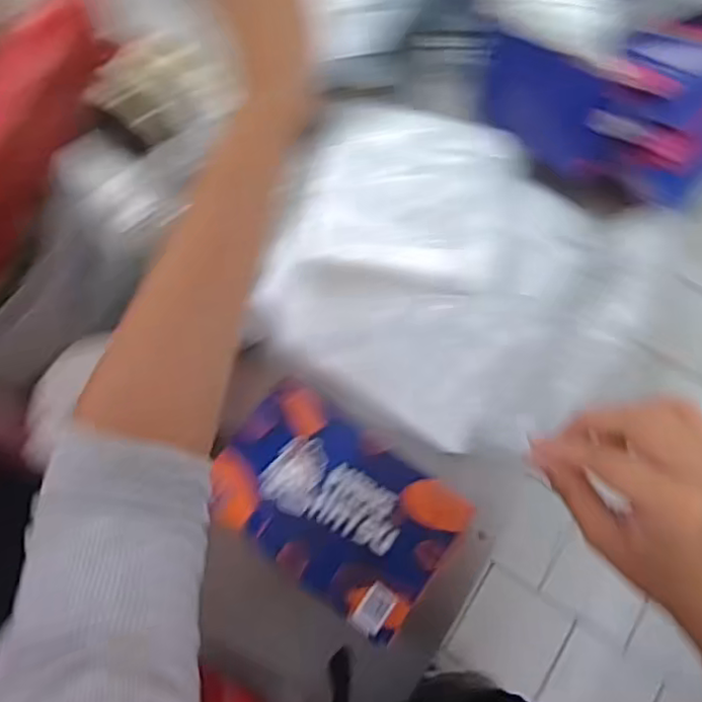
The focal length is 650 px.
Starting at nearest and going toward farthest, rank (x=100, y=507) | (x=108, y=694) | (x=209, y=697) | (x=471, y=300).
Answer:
(x=108, y=694)
(x=100, y=507)
(x=209, y=697)
(x=471, y=300)

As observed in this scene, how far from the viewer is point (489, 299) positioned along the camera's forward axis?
614 millimetres

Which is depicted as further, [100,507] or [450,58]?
[450,58]

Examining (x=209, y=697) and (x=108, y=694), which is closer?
(x=108, y=694)

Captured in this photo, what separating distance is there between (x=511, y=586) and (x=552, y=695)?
22.0 cm

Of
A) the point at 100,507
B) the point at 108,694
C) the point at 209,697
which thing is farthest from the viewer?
the point at 209,697

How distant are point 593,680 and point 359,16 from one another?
1281 mm

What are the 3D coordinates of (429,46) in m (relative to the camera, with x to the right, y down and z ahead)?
(0.087, -0.338, 0.706)

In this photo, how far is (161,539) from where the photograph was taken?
31.0 cm

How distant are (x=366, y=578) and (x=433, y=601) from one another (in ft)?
0.559

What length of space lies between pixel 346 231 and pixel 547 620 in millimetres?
1037

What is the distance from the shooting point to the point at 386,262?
26.14 inches

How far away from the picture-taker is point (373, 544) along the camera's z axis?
18.34 inches

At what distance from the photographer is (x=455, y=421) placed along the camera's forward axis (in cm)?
62.5

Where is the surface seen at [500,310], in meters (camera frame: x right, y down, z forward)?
(0.143, -0.039, 0.609)

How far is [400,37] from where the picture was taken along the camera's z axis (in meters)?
0.698

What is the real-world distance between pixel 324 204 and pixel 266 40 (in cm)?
33.5

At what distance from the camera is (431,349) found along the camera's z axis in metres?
0.634

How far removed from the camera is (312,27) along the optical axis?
0.682 meters

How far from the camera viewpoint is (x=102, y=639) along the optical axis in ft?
0.880

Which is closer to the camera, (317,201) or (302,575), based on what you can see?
(302,575)

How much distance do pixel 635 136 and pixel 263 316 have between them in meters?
0.422

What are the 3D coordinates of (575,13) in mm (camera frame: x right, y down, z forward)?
(216, -323, 601)
